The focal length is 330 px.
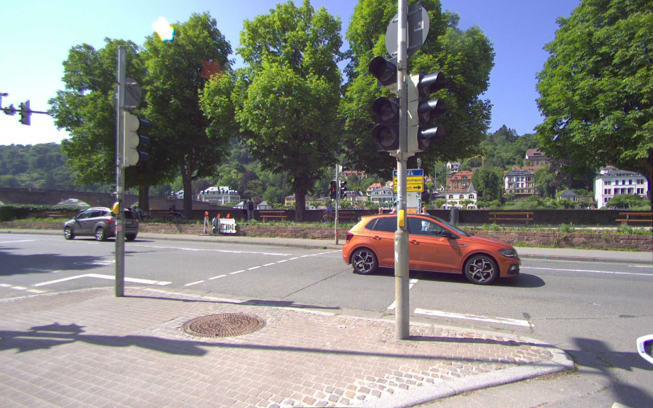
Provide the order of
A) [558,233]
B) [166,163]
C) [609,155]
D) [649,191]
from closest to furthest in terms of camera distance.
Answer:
1. [558,233]
2. [649,191]
3. [609,155]
4. [166,163]

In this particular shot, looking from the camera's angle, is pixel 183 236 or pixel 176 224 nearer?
pixel 183 236

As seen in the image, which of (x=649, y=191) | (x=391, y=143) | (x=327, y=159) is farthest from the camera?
(x=327, y=159)

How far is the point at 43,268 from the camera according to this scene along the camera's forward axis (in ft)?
28.3

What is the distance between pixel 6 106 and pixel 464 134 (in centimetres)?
2099

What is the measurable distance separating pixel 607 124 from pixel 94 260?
23.0 metres

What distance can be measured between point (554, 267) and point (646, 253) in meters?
6.27

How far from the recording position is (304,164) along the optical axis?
2432 centimetres

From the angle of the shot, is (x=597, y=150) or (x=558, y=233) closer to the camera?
(x=558, y=233)

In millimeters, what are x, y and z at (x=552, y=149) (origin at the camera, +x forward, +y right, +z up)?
(23267, 15546, 3823)

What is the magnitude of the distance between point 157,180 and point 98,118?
12104mm

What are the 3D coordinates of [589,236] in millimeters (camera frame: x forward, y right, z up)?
(14029, 10910, -1215)

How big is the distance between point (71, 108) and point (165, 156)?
944 cm

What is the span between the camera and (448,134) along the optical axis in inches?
726

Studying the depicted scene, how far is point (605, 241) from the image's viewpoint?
13791 mm

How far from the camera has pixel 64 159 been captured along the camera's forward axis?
30.3 meters

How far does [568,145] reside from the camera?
64.3ft

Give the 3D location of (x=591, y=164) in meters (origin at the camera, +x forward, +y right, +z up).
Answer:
(22.14, 17.39, 2.68)

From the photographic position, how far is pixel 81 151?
25990 mm

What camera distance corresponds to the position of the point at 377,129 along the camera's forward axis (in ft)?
12.1

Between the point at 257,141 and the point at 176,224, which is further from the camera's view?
the point at 176,224

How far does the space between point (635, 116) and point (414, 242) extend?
17.7 m

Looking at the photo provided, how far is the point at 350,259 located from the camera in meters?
8.14
